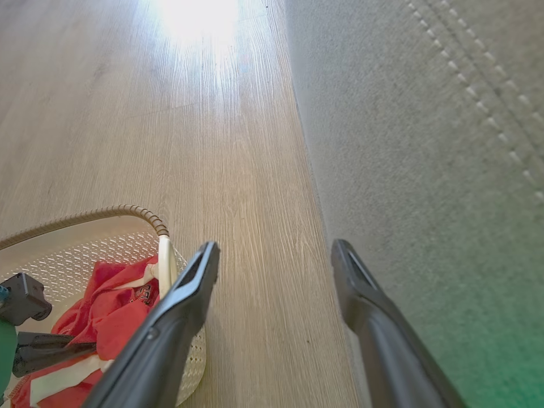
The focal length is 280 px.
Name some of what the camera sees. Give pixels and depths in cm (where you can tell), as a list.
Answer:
- red clothing (109, 317)
- seat (477, 170): 8.1 cm

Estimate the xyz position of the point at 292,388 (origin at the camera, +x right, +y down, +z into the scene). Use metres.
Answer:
(0.025, 0.223, 0.336)

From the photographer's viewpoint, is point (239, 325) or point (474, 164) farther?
point (239, 325)

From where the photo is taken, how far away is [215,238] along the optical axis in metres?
0.446

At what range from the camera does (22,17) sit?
1.032m

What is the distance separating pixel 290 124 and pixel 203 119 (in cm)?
18.6

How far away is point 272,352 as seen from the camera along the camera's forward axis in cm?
35.7

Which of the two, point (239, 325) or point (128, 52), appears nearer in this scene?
point (239, 325)

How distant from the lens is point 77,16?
937 mm

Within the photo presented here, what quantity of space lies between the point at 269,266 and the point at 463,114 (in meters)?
0.352

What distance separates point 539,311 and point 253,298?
1.169ft

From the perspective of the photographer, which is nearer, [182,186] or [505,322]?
[505,322]

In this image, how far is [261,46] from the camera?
67.9 cm

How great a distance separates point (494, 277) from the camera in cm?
7.7

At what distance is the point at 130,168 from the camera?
0.547 meters

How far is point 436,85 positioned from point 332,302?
0.329m

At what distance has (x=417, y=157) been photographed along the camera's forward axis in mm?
110

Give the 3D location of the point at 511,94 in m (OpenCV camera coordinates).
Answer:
(0.066, -0.030, 0.075)
